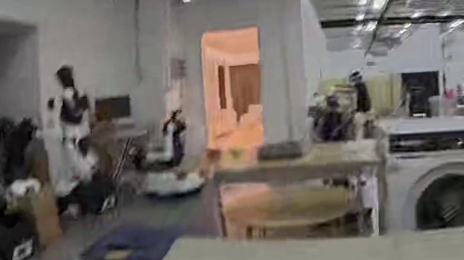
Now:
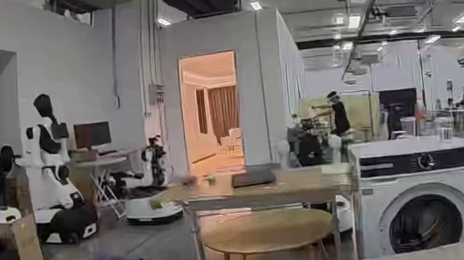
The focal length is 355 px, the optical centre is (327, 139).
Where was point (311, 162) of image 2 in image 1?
[335, 139]
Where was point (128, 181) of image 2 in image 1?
[148, 155]
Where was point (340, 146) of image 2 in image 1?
[363, 124]
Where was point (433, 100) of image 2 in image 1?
[454, 84]
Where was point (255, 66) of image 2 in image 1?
[278, 44]
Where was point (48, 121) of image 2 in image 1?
[70, 93]
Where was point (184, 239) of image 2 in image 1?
[204, 213]
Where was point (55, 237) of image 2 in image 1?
[74, 210]
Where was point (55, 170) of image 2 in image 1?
[76, 142]
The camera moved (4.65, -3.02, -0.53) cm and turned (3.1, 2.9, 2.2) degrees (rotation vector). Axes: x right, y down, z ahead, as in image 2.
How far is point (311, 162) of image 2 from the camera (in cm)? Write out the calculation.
Same point in image 1: (335, 139)
Lens distortion: small
With the camera's turn undone = (335, 139) rotated by (-3.1, -2.9, -2.2) degrees = (317, 158)
Disparity in x = 317 - 311 = 6 px, too small to triangulate
Estimated depth ~ 288.1 cm
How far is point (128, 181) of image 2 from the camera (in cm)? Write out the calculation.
Same point in image 1: (148, 155)
Lens distortion: too large to triangulate
Estimated depth ~ 349.6 cm
